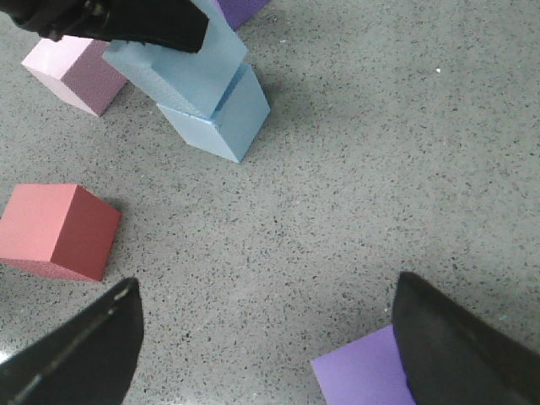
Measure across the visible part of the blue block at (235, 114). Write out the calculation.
True span: about 8.0 cm
Edges: (184, 139), (265, 100)
Span in the image = sqrt((265 - 184)^2 + (139 - 100)^2) = 90 px
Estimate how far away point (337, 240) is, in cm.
31.2
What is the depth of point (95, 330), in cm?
8.7
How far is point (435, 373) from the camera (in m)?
0.092
